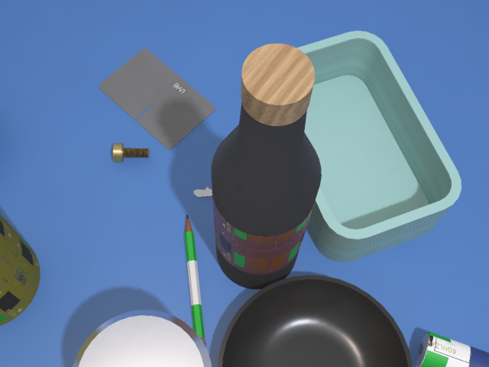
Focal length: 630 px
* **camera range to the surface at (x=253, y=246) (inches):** 14.5
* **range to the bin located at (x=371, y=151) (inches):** 19.7
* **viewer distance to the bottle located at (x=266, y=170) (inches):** 12.0
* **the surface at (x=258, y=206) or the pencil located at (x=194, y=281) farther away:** pencil located at (x=194, y=281)
